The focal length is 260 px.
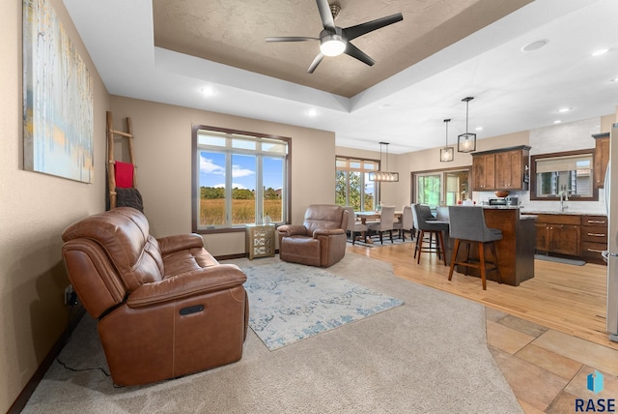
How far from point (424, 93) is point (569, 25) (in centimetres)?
163

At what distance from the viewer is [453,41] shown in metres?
3.04

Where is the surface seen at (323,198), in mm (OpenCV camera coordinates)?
(323, -189, 5961)

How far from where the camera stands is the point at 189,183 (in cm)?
446

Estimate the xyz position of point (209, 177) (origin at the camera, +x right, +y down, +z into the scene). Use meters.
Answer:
(-1.83, -0.54, 4.73)

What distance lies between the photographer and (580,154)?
5.09m

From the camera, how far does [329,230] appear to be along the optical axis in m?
4.27

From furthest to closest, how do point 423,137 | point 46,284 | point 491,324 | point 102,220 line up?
point 423,137 > point 491,324 > point 46,284 > point 102,220

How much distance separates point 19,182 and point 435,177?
8.85m

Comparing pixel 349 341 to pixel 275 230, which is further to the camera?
pixel 275 230

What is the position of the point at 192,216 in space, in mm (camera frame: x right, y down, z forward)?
(-2019, 159, 4488)

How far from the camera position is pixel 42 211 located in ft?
5.42

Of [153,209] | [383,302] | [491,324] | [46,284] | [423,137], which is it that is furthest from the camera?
[423,137]

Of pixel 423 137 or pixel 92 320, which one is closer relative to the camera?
pixel 92 320

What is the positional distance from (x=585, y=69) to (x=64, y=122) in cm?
537

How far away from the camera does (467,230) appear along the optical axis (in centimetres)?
338

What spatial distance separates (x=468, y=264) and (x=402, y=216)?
11.6 ft

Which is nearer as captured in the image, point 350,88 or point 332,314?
point 332,314

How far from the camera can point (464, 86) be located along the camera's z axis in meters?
3.59

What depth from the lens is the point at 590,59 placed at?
289 centimetres

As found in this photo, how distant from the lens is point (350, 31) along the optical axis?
245cm

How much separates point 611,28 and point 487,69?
3.21ft

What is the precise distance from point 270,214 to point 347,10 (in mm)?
3717
